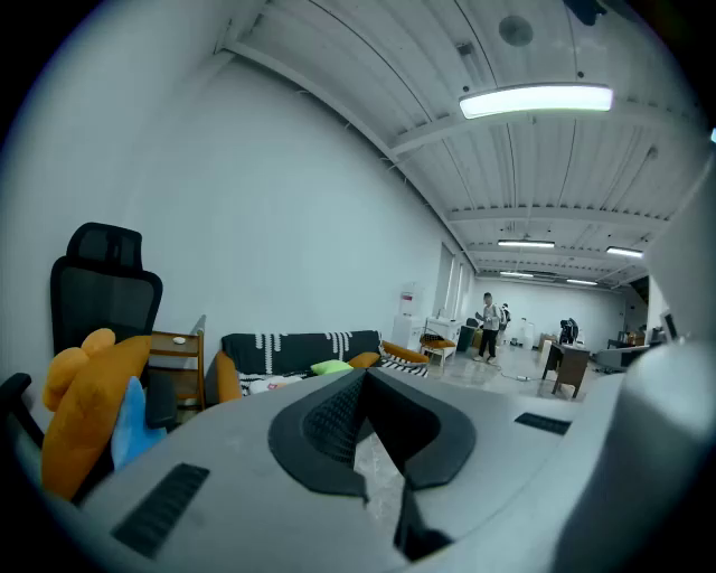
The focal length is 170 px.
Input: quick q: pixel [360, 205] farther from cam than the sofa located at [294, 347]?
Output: yes
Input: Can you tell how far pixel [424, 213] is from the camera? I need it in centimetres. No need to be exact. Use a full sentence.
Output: Pixel [424, 213] has a depth from the camera of 261 cm.
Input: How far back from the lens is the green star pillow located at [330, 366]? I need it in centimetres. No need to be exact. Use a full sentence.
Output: The estimated depth of the green star pillow located at [330, 366] from the camera is 112 cm.
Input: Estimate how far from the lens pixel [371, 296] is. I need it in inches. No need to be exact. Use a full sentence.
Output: In this image, the depth of pixel [371, 296] is roughly 74 in.
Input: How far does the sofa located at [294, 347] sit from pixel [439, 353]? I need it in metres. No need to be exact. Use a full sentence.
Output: The segment joining pixel [439, 353] and the sofa located at [294, 347] has a length of 2.49 m.
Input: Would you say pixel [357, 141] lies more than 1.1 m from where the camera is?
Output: yes
